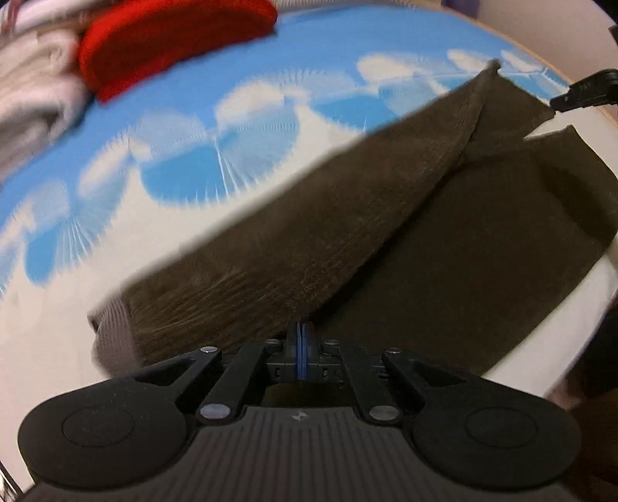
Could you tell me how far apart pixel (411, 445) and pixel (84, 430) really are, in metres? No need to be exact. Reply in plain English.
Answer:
The actual distance between pixel (411, 445) and pixel (84, 430) is close to 0.07 metres.
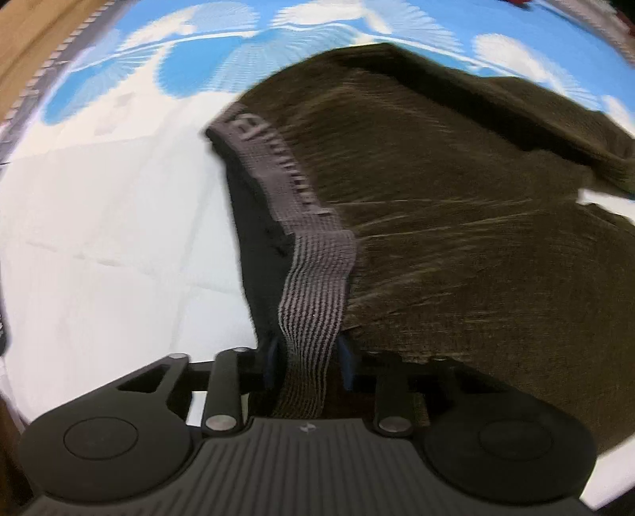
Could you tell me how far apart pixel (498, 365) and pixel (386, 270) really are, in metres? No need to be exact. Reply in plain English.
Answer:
The actual distance between pixel (498, 365) and pixel (386, 270) is close to 0.10 metres.
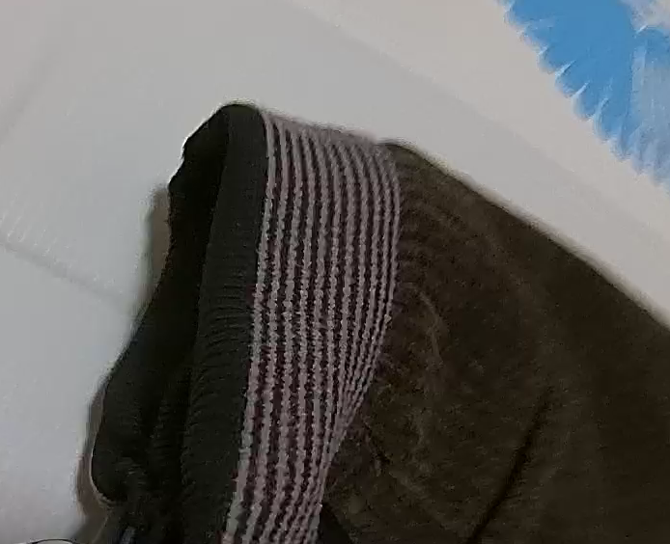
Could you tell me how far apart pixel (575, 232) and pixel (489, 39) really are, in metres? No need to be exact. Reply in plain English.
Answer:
The actual distance between pixel (575, 232) and pixel (489, 39) is close to 0.10 metres.
